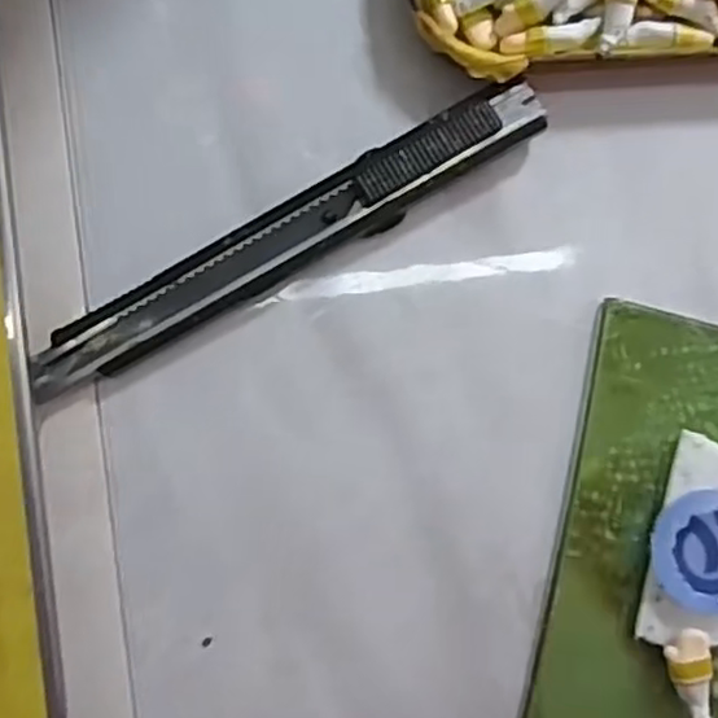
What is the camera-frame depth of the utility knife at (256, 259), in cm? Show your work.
Opposite edges: (33, 388), (537, 97)
Physical span across the line of sight: about 13.5 cm
Span in pixels = sqrt((537 - 33)^2 + (388 - 97)^2) = 582 px
Focal length: about 830 px
Depth = focal length * physical span / span in pixels = 830 * 13.5 / 582 = 19.3 cm
